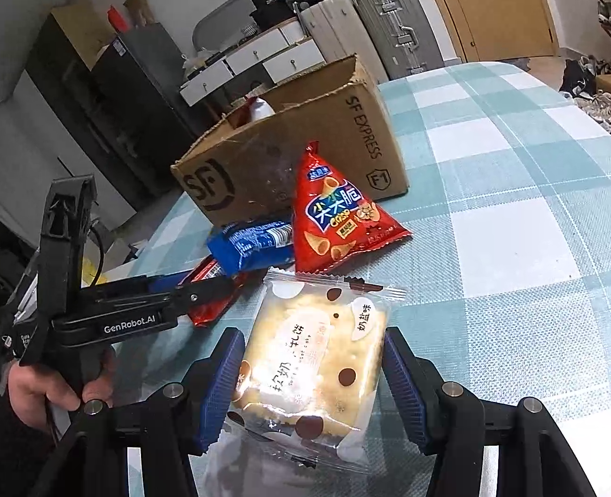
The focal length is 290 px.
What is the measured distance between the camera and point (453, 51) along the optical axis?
1547mm

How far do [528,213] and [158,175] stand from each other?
106.49 inches

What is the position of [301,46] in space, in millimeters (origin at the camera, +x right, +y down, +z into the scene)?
(-27, -1187, 1390)

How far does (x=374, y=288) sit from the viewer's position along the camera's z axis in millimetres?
124

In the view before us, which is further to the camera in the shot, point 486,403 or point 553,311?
point 553,311

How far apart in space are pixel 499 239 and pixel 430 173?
0.10 meters

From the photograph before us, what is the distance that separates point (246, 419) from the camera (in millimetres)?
97

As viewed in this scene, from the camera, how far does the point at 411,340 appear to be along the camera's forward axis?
0.14 meters

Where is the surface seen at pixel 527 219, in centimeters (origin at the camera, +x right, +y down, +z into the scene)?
(14.8, -2.2, 15.0)

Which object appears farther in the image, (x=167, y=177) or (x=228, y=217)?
(x=167, y=177)

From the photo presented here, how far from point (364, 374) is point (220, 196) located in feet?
0.69

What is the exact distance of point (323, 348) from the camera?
0.11 metres

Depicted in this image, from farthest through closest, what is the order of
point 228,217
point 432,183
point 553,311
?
point 228,217, point 432,183, point 553,311

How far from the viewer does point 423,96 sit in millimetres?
354

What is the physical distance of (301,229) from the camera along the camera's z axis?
178 mm

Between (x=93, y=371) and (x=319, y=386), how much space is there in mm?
160

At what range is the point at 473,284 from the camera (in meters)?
0.14

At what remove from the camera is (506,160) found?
193 mm

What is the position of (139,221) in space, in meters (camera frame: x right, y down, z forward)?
(-1.707, -0.297, 2.617)

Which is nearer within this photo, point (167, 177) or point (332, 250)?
point (332, 250)

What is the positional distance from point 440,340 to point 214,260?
7.30 inches

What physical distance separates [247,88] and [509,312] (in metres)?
2.36

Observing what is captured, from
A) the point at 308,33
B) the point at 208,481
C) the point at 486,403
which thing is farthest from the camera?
the point at 308,33
